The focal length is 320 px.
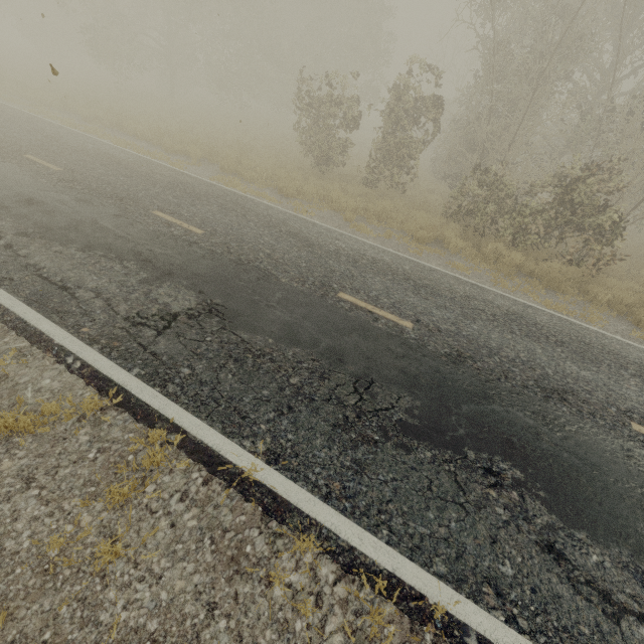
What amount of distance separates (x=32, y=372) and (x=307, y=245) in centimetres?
572

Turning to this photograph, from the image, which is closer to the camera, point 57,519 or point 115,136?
point 57,519

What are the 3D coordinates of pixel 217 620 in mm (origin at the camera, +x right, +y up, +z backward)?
(-788, -2257, -2436)

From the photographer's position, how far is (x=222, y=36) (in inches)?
944

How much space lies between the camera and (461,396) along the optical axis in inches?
180

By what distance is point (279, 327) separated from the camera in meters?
5.05

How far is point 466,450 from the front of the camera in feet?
12.7

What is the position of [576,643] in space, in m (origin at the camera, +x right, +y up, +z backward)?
(2.07, -2.61, -2.62)

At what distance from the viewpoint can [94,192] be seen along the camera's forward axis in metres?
7.84

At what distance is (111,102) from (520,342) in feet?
82.1

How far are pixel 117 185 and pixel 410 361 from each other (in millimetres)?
8756

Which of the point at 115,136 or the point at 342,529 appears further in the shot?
the point at 115,136

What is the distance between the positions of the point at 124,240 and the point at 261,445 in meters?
5.19

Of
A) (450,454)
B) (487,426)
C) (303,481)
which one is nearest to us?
(303,481)

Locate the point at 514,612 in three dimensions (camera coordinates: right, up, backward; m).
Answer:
(1.62, -2.44, -2.71)

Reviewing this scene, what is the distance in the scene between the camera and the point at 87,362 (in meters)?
3.92

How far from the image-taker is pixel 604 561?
10.3ft

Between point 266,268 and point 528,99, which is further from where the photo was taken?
point 528,99

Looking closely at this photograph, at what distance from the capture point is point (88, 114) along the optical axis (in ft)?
50.2

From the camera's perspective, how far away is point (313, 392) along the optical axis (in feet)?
13.6

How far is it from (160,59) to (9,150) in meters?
26.3

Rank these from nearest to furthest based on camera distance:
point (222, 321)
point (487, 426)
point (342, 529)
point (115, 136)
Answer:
point (342, 529) → point (487, 426) → point (222, 321) → point (115, 136)
